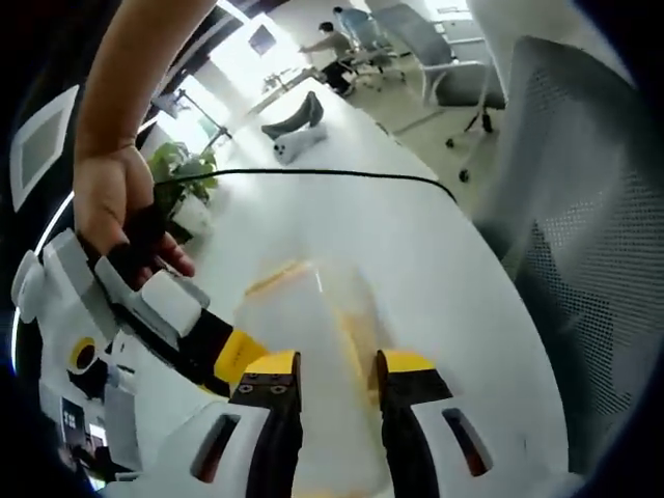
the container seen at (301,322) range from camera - 22.9 centimetres.
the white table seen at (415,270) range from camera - 19.3 centimetres.
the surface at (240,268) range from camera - 35.0 centimetres.
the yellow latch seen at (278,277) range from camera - 28.4 centimetres.
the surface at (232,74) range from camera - 331.2 centimetres.
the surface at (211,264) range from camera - 42.8 centimetres.
